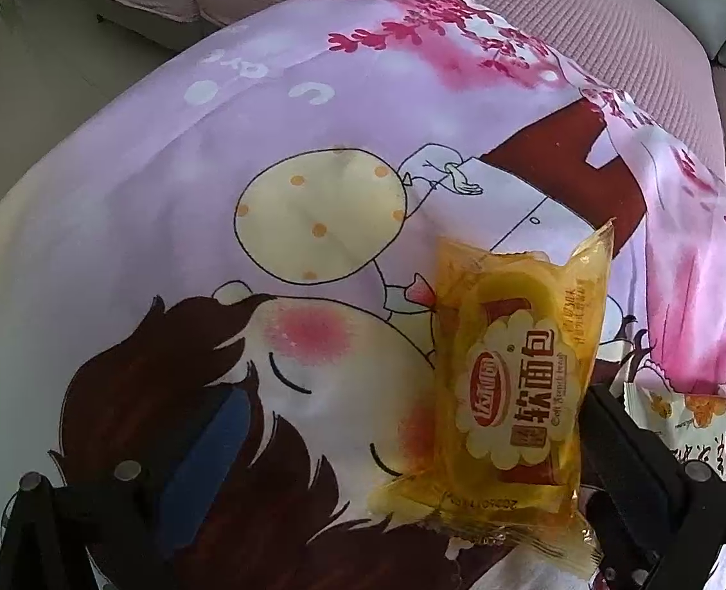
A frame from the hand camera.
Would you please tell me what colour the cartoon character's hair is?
The cartoon character's hair is dark brown.

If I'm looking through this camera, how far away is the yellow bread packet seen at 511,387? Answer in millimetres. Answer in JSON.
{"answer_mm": 98}

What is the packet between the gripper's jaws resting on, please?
On the printed cartoon cloth.

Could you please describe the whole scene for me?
A printed cloth with a cartoon child, a balloon and blossoms is spread out, with packaged snacks lying on it. The dark jaws of a gripper reach in from the lower edge. A quilted surface and part of the floor can be seen in the background.

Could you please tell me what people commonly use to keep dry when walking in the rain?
An umbrella or a raincoat.

